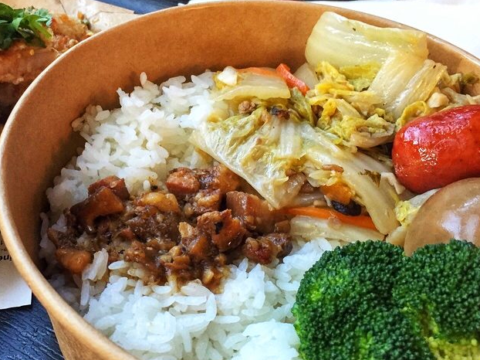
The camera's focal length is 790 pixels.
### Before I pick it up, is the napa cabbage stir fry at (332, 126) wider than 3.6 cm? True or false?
true

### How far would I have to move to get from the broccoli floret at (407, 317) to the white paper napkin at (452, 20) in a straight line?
18.6 cm

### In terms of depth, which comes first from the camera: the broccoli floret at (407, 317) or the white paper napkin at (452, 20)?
the broccoli floret

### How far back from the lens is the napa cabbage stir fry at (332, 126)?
29.2 cm

